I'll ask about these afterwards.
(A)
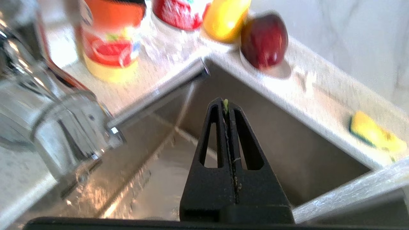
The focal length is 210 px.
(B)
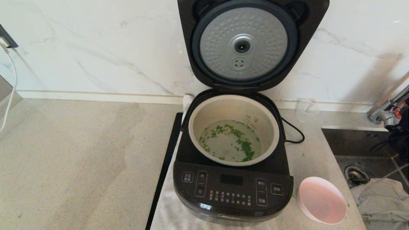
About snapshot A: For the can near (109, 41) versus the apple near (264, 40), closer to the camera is the can.
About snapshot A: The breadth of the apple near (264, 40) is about 3.2 inches.
